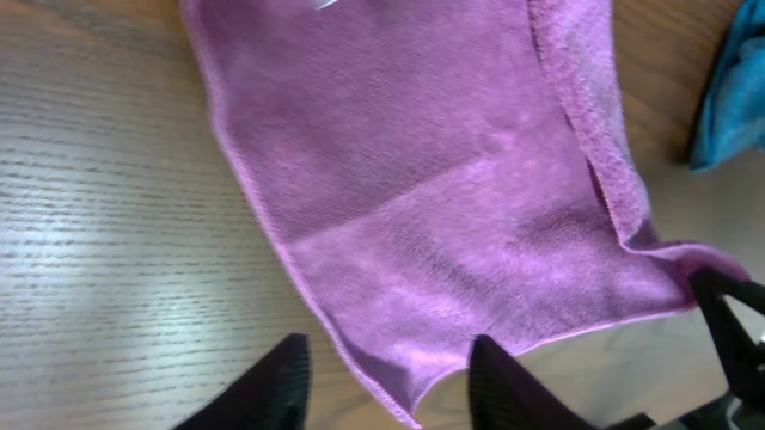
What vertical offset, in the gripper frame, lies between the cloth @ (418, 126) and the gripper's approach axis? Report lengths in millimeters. 25 millimetres up
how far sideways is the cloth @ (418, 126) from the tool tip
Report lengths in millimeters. 17 millimetres right
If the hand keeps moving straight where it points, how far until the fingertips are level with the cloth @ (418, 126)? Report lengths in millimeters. About 130 millimetres
